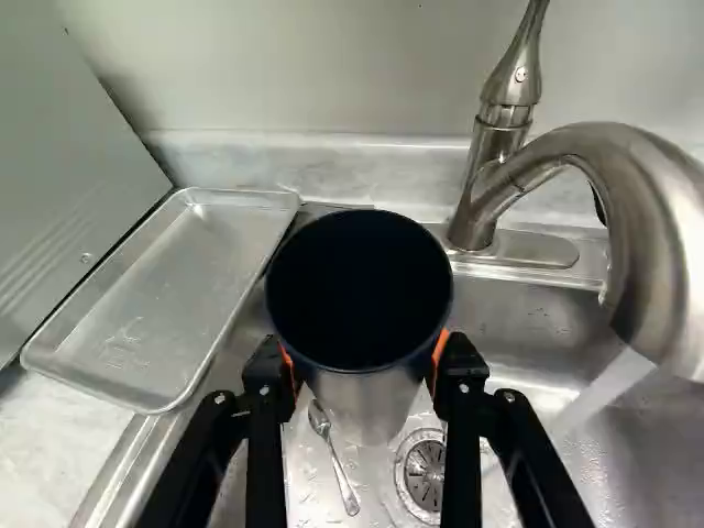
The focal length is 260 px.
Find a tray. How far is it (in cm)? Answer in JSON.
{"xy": [133, 340], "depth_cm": 30.7}
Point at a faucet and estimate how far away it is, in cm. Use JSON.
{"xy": [649, 184], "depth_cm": 9.8}
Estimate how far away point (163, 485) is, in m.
0.085
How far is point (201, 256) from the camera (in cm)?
38.5
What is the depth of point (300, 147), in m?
0.383
